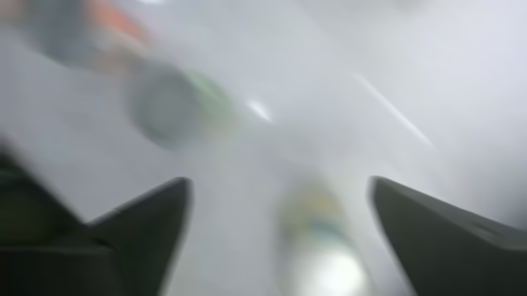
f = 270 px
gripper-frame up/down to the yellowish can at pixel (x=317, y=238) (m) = 0.135 down
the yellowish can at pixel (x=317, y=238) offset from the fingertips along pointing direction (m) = 0.137
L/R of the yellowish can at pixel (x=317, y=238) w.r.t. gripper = right
